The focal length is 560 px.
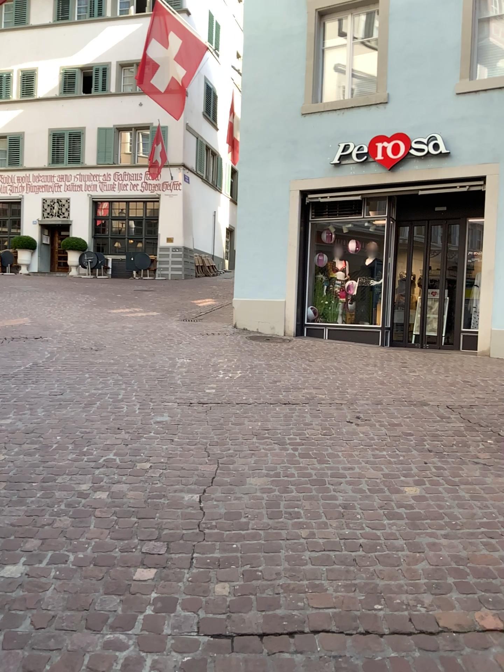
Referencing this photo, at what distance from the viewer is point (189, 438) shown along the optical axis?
4.02m

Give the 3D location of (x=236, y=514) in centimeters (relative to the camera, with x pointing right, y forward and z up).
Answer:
(-9, 292, -95)

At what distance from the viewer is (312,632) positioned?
6.72 ft

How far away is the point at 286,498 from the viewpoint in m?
3.11

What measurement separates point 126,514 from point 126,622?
828 millimetres

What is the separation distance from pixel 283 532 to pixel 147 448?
4.48 ft

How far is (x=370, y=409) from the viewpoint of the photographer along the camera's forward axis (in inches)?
187

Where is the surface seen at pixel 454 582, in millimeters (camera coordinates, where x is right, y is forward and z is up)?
(846, 2346, -1047)

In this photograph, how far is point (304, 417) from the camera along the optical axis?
4555 millimetres

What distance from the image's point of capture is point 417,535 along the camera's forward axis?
2719mm

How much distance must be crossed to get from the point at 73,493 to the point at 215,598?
1.22 metres

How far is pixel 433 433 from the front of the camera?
416 cm

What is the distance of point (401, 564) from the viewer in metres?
2.48

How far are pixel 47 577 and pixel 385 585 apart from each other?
1.42 meters

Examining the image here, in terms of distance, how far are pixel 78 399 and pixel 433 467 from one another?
2.96 m

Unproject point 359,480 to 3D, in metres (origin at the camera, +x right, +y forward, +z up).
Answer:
(0.64, 3.35, -0.88)

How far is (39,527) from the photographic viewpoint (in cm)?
274
